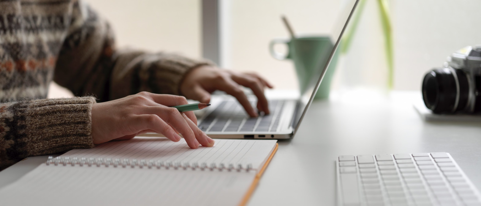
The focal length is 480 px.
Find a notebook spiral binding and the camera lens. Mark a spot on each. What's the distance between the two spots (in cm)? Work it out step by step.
Notebook spiral binding: at (144, 164), depth ≈ 43.9 cm
Camera lens: at (445, 90), depth ≈ 61.0 cm
Offset in the image plane ≈ 35.5 cm
Depth offset = 61.0 - 43.9 = 17.1 cm
Straight-line distance = sqrt(offset in the image plane^2 + depth offset^2) = sqrt(35.5^2 + 17.1^2) = 39.4 cm
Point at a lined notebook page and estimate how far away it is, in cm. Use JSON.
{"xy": [182, 151], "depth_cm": 47.7}
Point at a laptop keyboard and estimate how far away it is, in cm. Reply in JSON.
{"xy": [241, 118], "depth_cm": 63.1}
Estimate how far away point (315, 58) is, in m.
0.793
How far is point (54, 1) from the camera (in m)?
0.729
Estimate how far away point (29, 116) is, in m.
0.484
